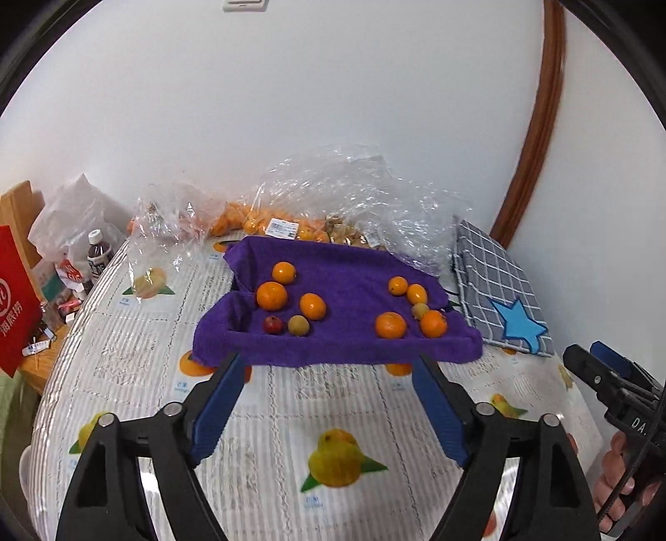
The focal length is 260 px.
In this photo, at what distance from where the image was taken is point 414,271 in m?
0.446

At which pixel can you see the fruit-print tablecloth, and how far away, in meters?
[333, 457], 0.208 meters

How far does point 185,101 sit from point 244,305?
0.449 m

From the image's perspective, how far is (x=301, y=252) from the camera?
426 mm

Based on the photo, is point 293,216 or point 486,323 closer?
point 486,323

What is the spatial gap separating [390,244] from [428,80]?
1.331 ft

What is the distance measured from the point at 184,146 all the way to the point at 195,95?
0.383 feet

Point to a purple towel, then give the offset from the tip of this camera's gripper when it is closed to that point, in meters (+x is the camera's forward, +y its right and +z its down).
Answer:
(345, 345), offset (0.149, 0.018, 0.028)

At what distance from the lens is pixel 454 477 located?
0.197m

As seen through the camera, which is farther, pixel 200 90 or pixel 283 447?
pixel 200 90

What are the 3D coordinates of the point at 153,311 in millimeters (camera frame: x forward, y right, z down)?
(287, -237, 31)

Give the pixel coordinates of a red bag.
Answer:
(16, 300)

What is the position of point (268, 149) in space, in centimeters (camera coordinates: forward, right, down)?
(47.1, -12.7, -29.4)

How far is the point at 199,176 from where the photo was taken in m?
0.475

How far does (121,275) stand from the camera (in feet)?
1.038

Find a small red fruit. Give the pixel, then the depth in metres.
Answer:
(273, 325), 0.296 metres

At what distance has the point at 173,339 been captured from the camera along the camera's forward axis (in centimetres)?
26.5

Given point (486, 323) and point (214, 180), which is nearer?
point (486, 323)

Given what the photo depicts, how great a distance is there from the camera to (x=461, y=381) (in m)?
0.307

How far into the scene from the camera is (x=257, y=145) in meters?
0.460

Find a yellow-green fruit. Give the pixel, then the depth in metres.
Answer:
(299, 325), 0.306 metres

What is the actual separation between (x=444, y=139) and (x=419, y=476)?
0.661m

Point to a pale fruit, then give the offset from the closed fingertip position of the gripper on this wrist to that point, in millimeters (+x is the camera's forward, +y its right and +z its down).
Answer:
(419, 310), offset (241, 138, -2)
